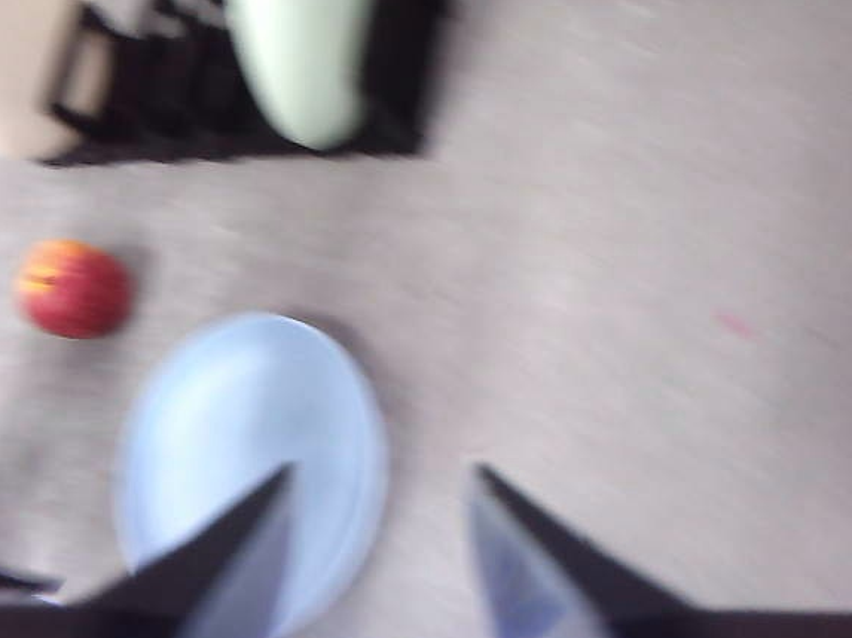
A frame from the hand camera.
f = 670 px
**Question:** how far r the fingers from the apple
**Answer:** 17.0 inches

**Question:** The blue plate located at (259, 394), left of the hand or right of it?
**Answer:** Left

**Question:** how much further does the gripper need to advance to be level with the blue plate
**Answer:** 12.0 inches

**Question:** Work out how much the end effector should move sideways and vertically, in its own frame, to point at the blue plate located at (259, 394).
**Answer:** 3.5 inches to the left, 4.9 inches down

